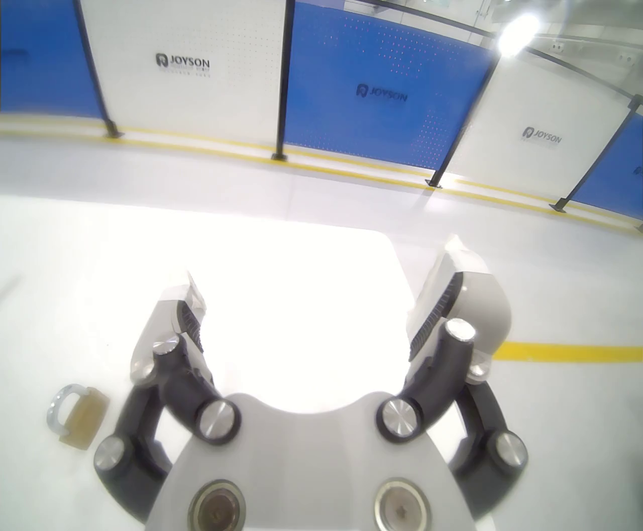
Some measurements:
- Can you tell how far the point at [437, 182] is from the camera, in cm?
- 221.4 cm
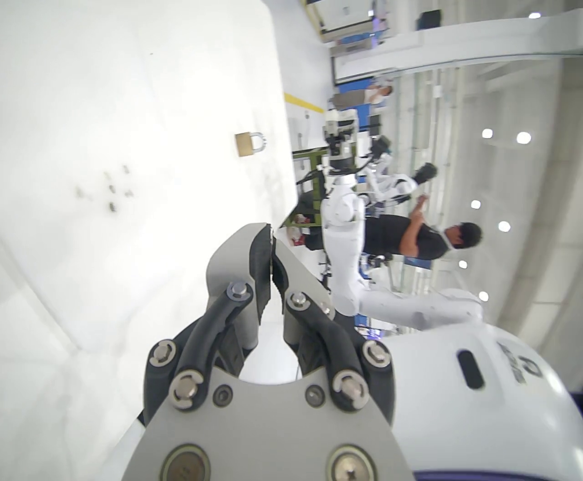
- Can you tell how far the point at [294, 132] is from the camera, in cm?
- 279.8 cm
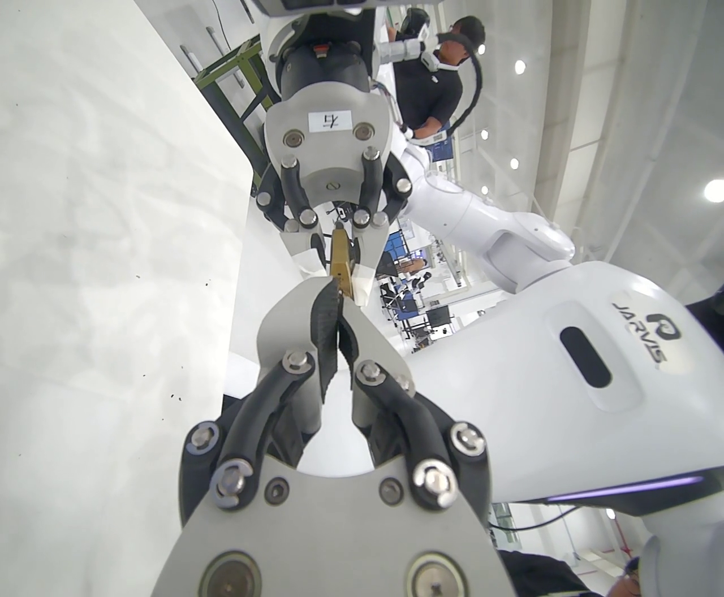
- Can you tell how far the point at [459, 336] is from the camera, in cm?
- 38.8 cm
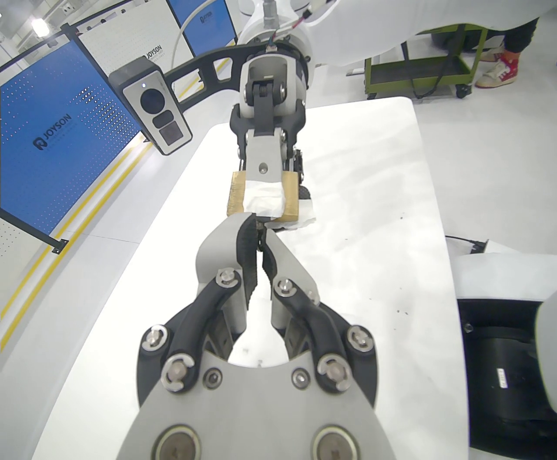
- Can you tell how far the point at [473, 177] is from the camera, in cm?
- 96.9 cm
